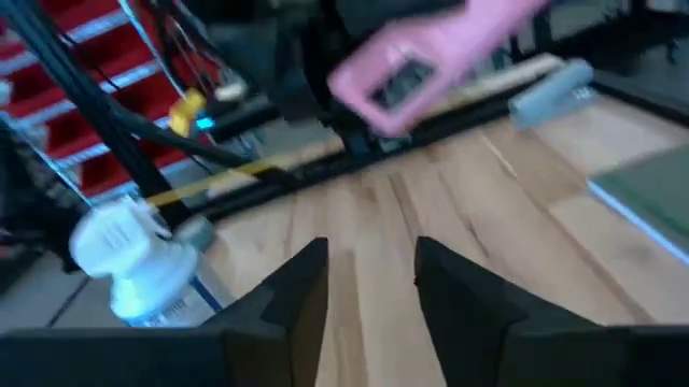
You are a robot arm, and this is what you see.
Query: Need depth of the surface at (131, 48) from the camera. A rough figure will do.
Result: 239 centimetres
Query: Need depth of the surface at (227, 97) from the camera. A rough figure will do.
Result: 96 centimetres
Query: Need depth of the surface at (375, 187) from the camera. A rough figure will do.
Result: 54 centimetres
